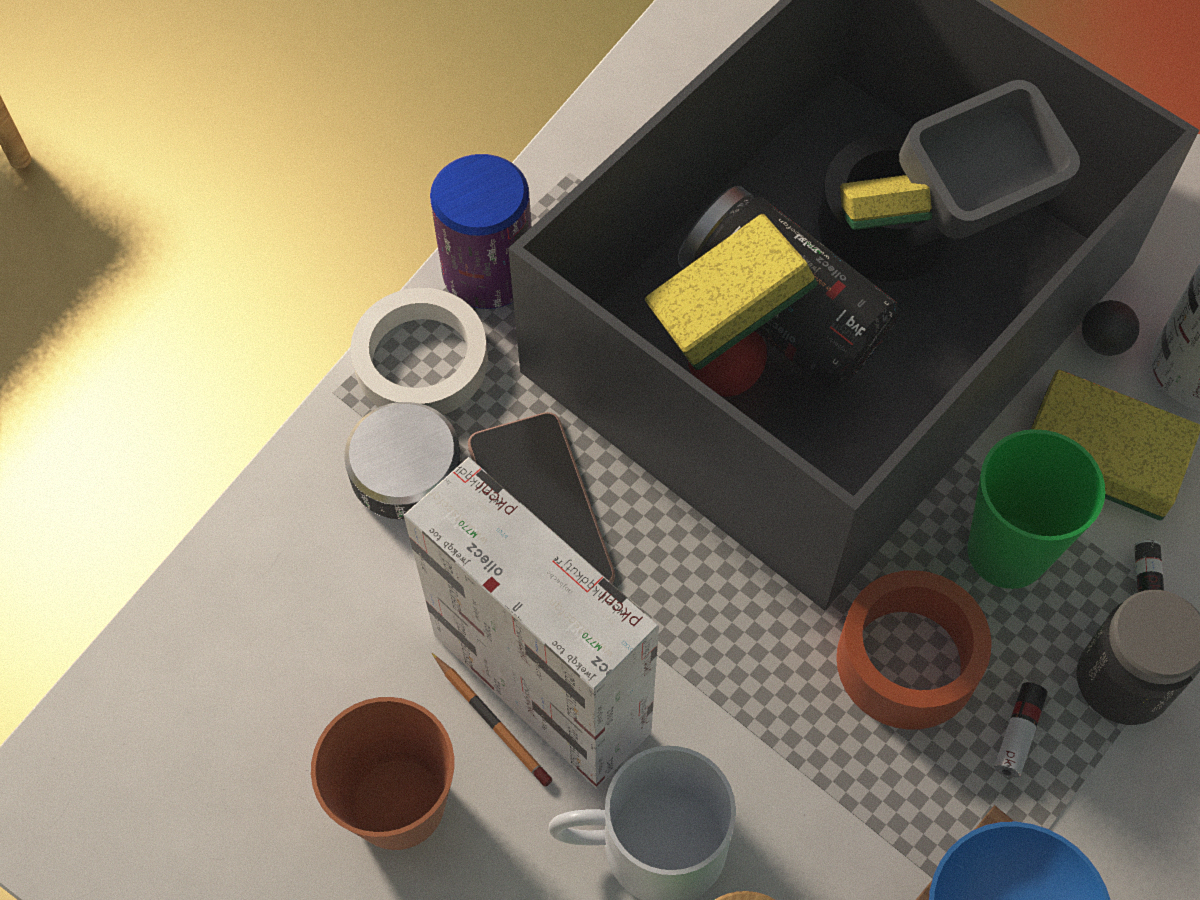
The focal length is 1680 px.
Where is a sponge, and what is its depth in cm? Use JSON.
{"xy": [1122, 441], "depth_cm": 124.1}
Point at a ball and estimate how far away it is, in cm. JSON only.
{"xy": [1110, 328], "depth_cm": 127.5}
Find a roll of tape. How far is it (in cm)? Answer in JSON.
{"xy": [411, 310], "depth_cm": 131.3}
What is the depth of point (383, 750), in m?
1.14
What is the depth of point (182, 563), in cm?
123.2
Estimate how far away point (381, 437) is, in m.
1.24
